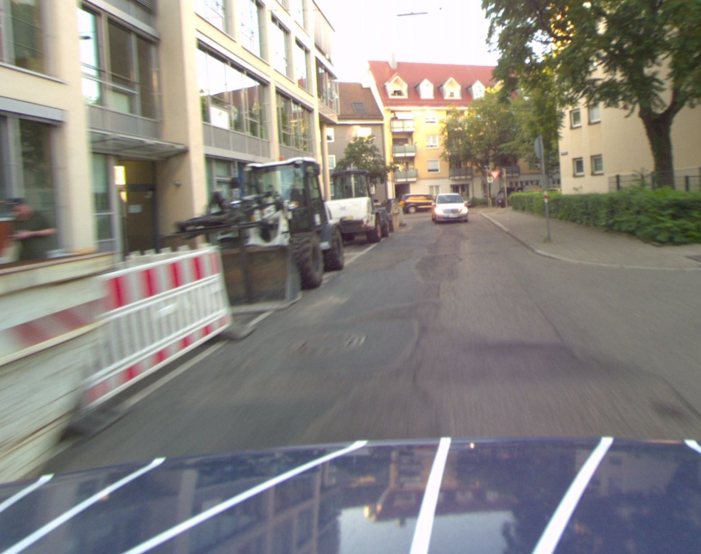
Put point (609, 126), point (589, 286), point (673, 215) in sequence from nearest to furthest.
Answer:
point (589, 286) → point (673, 215) → point (609, 126)

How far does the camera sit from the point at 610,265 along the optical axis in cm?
926

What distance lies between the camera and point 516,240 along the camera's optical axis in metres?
14.6

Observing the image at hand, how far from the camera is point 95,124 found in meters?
12.2

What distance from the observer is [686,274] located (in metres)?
7.84

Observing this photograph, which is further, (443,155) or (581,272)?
(443,155)

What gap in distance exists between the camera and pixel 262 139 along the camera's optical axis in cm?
1950

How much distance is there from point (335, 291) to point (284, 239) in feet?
4.46

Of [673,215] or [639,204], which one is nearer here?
[673,215]

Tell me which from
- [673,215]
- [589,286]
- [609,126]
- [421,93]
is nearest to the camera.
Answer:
[589,286]

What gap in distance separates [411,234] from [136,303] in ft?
52.3

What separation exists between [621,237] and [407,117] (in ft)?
140

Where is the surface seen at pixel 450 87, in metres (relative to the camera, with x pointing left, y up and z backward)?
(-12.46, 23.29, -55.34)

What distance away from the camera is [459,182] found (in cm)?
5601

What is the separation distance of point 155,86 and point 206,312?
11625 millimetres

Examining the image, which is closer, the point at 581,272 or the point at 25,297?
the point at 25,297

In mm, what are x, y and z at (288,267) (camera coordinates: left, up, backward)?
(847, 185, -7657)

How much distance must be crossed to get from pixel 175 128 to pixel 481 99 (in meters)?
38.9

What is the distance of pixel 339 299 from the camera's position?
8262 mm

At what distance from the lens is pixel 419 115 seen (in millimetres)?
52521

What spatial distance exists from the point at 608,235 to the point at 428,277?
6851mm

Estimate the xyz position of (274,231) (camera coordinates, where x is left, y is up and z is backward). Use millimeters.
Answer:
(1319, 902, -9524)

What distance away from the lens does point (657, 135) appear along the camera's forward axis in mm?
14458
